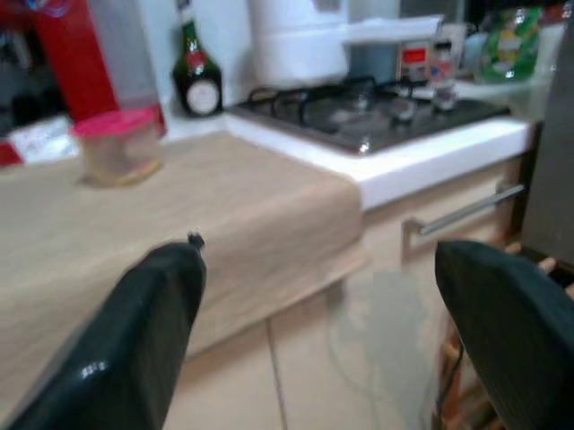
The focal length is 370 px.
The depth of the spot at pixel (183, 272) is 8.4 cm.
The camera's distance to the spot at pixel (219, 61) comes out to 79.3 cm.
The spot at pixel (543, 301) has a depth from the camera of 6.4 cm.
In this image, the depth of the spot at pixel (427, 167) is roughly 40.0 cm.
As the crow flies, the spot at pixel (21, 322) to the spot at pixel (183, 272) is 22.7 cm.
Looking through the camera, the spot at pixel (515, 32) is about 72.5 cm away.
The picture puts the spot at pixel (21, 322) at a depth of 24.1 cm.
